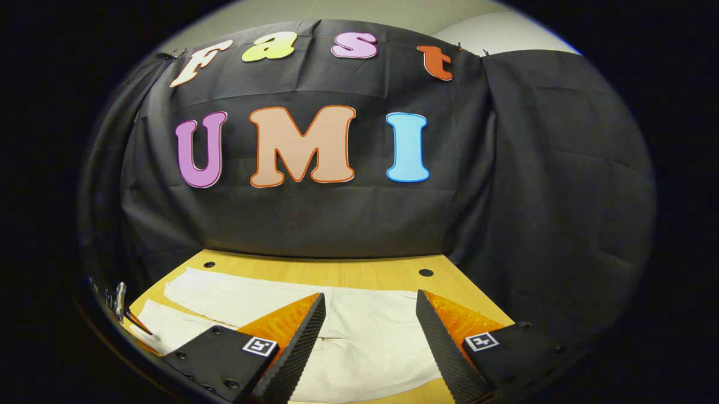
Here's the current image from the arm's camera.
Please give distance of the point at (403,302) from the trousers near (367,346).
7.9 inches
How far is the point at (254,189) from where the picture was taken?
24.7 inches
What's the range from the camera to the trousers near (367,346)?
11.9 inches
